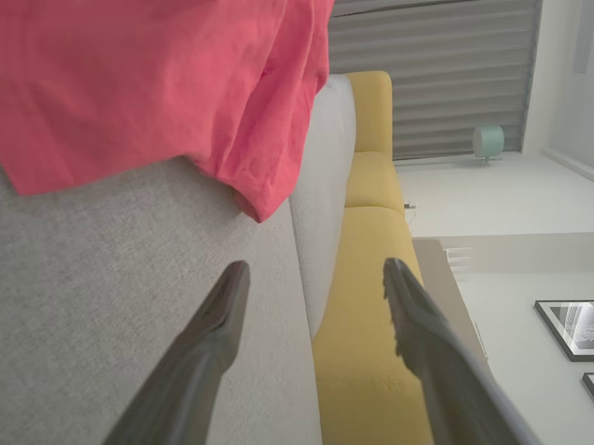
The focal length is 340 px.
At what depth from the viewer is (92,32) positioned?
0.115 metres

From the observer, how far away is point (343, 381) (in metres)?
0.825

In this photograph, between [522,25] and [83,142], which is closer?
[83,142]

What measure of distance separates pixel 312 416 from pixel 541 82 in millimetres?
3903

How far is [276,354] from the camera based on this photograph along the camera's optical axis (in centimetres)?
35.8

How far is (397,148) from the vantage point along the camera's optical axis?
3.680 meters

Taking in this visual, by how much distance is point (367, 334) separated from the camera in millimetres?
924

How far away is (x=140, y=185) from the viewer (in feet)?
0.589

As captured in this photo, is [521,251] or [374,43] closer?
[521,251]

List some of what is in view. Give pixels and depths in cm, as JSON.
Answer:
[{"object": "garment", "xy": [134, 82], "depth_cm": 11.7}]

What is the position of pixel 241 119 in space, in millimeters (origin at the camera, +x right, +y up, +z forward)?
(-35, 65, 219)

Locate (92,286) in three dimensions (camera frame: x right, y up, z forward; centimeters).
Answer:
(-9.1, -2.9, 15.2)

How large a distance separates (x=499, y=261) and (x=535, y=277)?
0.236 metres

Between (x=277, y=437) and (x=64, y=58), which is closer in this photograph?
(x=64, y=58)

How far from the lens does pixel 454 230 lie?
207.1cm

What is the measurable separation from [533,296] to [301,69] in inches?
84.32

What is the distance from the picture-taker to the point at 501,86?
10.785 feet

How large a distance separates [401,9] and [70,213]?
12.381 feet
